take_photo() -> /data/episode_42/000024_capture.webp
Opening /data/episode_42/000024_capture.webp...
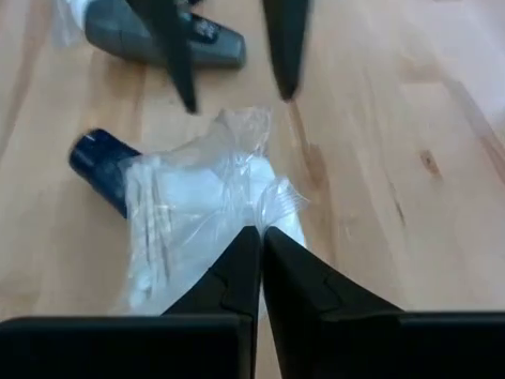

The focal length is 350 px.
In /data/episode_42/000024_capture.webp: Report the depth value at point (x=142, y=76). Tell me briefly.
Estimated at 25.0 cm.

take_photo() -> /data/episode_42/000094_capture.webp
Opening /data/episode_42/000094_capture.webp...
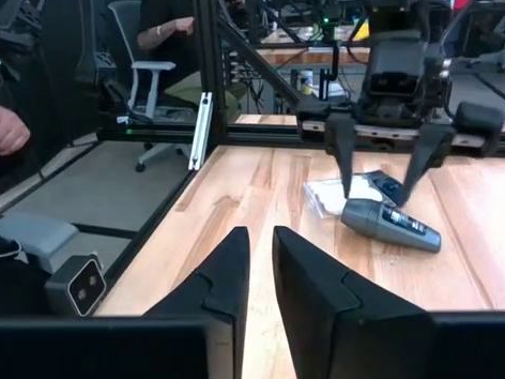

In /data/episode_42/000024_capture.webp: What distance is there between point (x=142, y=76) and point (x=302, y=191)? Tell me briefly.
Approximately 14.6 cm.

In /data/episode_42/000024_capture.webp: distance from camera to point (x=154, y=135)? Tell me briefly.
I'd estimate 21.9 cm.

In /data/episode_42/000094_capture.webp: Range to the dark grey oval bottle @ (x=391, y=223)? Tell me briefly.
Around 39.8 cm.

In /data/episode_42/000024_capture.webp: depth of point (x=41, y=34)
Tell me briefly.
It's 27.8 cm away.

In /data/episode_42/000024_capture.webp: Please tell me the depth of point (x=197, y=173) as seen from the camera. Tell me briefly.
16.5 cm.

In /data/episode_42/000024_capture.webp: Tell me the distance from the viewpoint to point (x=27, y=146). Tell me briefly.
Somewhere near 21.4 cm.

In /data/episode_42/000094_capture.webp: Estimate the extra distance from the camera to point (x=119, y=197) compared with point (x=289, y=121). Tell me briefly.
Looks like 136.2 cm.

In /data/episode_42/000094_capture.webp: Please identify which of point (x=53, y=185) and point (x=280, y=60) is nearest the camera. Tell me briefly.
Point (x=280, y=60).

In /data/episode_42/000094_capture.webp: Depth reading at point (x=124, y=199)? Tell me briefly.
The camera is 209.6 cm from point (x=124, y=199).

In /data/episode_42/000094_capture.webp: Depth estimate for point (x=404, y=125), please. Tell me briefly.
I'd say 34.8 cm.

